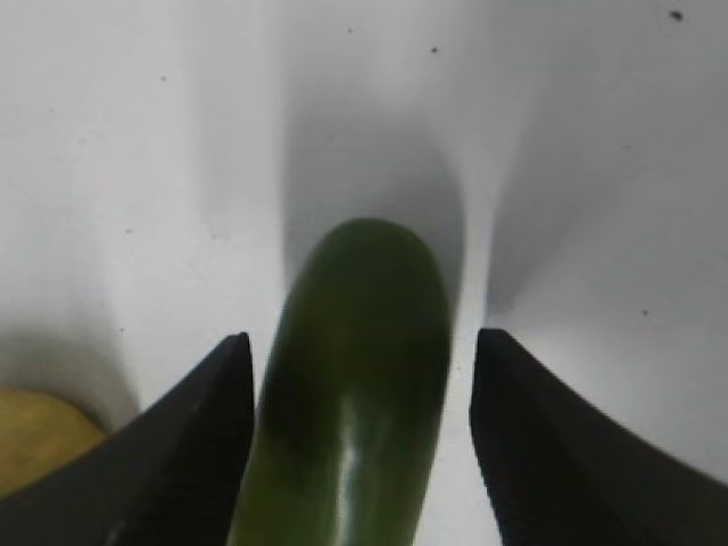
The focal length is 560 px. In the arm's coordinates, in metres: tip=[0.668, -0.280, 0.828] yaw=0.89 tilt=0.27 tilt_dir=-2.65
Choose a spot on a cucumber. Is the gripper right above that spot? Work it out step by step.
Cucumber: pixel (337, 472)
Spot straight below the gripper: (361, 369)
Offset right in the image ≈ -0.002 m
Offset up in the image ≈ -0.016 m
Image right, in the arm's axes = (cos(yaw), sin(yaw)) = (cos(0.89), sin(0.89)) = (0.629, 0.777)
Image up, in the arm's axes = (-sin(yaw), cos(yaw)) = (-0.777, 0.629)
Move = offset right * image right + offset up * image up = -0.002 * (0.629, 0.777) + (-0.016) * (-0.777, 0.629) = (0.011, -0.012) m
Target = tip + move = (0.668, -0.280) + (0.011, -0.012) = (0.679, -0.292) m
Distance to move = sqrt(0.011^2 + (-0.012)^2) = 0.016 m
Lined up (within 0.02 m)? 0.016 < 0.02, so yes
